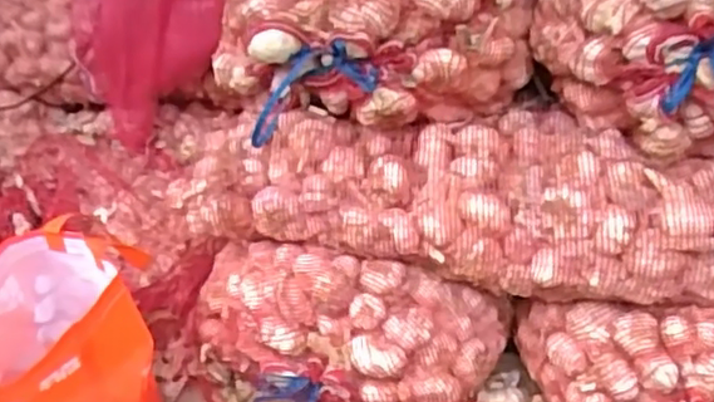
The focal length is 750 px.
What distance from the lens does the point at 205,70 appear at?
1.13 m

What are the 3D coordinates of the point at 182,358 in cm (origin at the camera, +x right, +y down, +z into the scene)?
(-23.8, 21.5, 99.4)

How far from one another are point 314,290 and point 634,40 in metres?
0.41

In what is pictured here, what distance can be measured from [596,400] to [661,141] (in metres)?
0.29

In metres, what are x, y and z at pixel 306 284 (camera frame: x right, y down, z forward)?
(-0.059, 0.098, 0.868)

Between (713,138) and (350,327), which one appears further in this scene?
(350,327)

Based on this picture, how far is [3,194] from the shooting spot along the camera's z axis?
1.08m

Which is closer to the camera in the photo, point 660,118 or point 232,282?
point 660,118

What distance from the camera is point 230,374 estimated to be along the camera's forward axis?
98.5 cm

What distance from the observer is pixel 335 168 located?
0.84 meters

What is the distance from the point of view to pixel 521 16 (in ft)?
2.72

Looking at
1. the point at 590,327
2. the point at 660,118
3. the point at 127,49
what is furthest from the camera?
the point at 127,49

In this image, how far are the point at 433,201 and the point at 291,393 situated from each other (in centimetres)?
29.3

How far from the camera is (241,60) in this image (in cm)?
86.8

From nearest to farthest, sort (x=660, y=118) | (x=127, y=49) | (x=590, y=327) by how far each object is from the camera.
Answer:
1. (x=660, y=118)
2. (x=590, y=327)
3. (x=127, y=49)

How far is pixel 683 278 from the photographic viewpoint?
0.76 metres

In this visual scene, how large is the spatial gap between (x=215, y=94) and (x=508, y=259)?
58.2 cm

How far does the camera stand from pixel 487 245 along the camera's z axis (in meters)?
0.80

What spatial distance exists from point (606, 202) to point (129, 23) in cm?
71.7

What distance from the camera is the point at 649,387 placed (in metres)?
0.80

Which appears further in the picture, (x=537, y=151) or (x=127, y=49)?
(x=127, y=49)

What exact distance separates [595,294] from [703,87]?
0.23 metres

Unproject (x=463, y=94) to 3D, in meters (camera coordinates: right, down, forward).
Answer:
(0.114, -0.114, 0.826)
